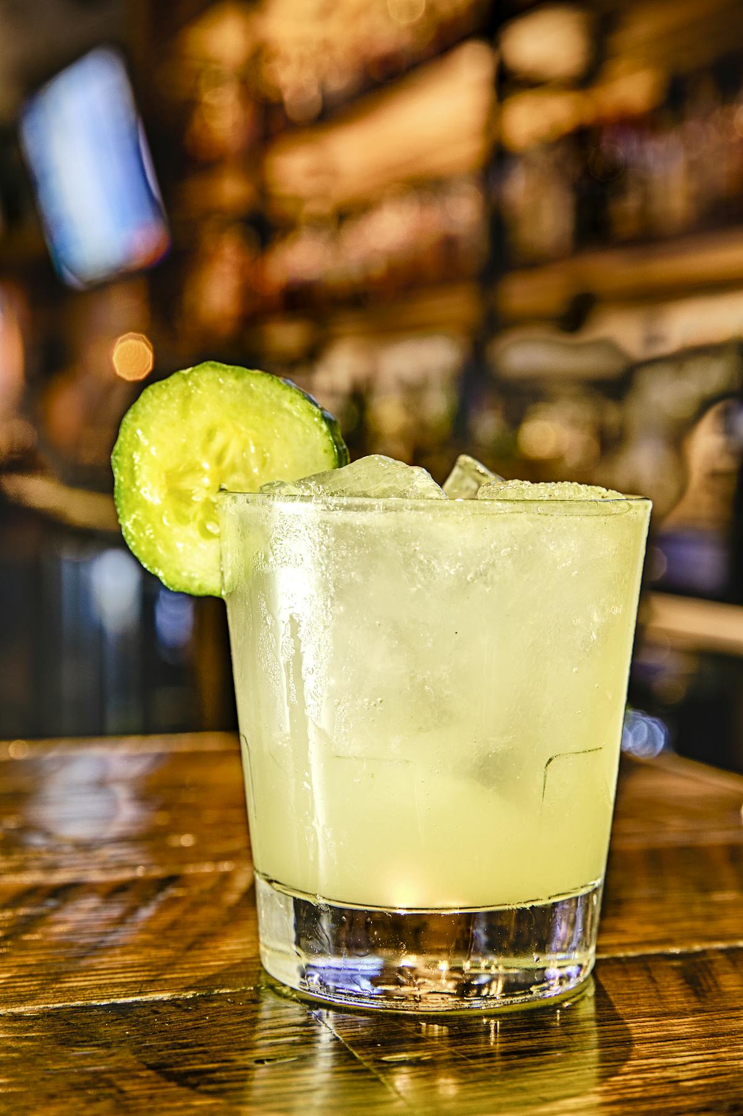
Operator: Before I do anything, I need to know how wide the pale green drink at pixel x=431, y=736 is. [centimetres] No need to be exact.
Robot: The width across the pale green drink at pixel x=431, y=736 works out to 10 centimetres.
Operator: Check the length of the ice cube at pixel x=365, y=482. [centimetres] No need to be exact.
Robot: The longest visible dimension of the ice cube at pixel x=365, y=482 is 3 centimetres.
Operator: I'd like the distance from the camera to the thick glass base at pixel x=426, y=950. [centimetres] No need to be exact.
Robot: The distance between the lens and the thick glass base at pixel x=426, y=950 is 37 centimetres.
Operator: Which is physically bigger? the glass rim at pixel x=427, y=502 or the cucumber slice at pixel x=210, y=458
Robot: Between the cucumber slice at pixel x=210, y=458 and the glass rim at pixel x=427, y=502, the bigger item is the glass rim.
